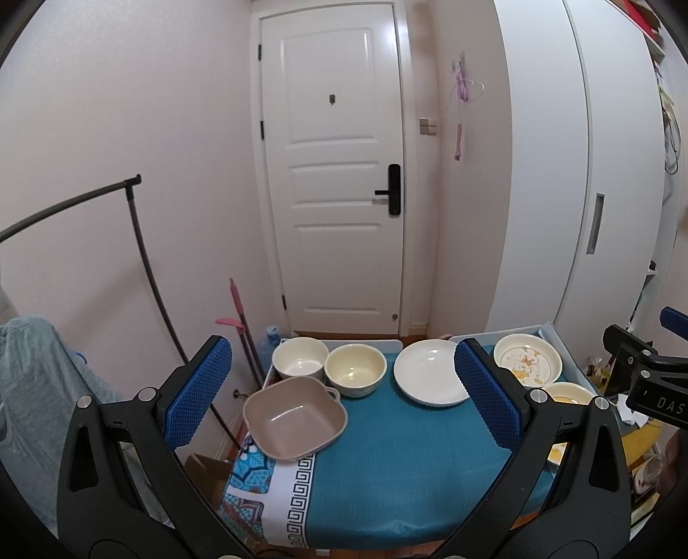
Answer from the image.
Which is more close to camera, point [425, 204] or point [172, 122]?
Point [172, 122] is closer.
Out of point [162, 102] and point [489, 110], which is closer in?
Point [162, 102], it seems.
Say how far point [443, 247] is from point [489, 110].
approx 650 millimetres
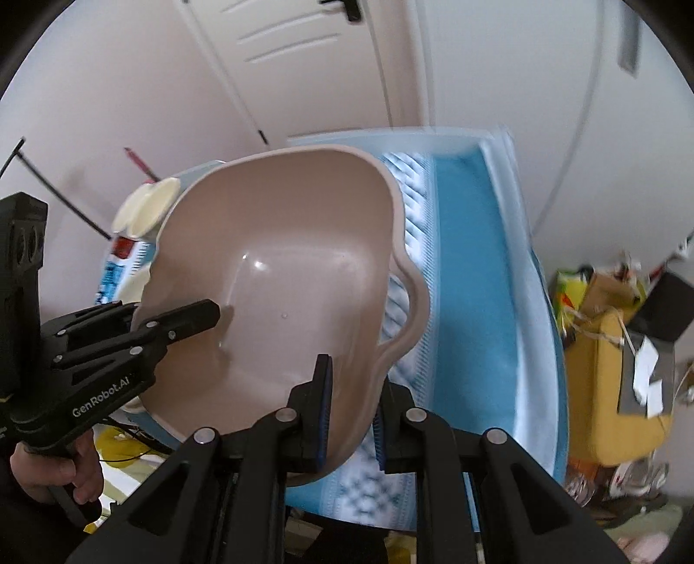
Which is more close to camera, point [173, 109] or point [183, 355]?
Point [183, 355] is closer.
Out of point [347, 262] and point [310, 87], which is closer in?
Point [347, 262], it seems.
Say how far point [173, 109] is from point [183, 355].
approx 977 millimetres
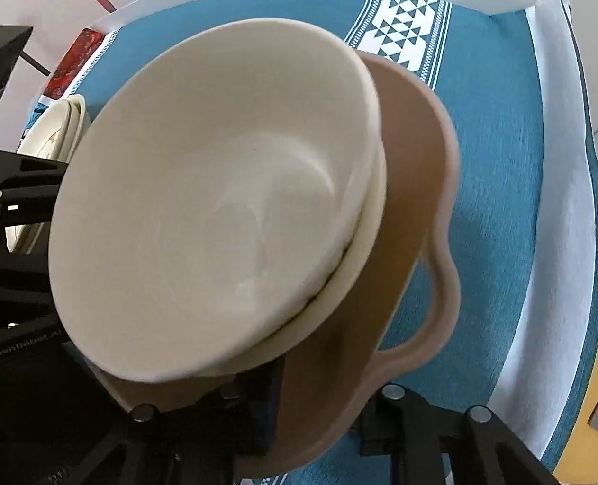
Which is more close to camera, point [525, 206] or point [477, 69]?
Point [525, 206] is closer.
Out of point [468, 36] and point [489, 220], which is closer in?
Point [489, 220], it seems.
Say how far point [391, 428] is from point [525, 206].
approx 104 millimetres
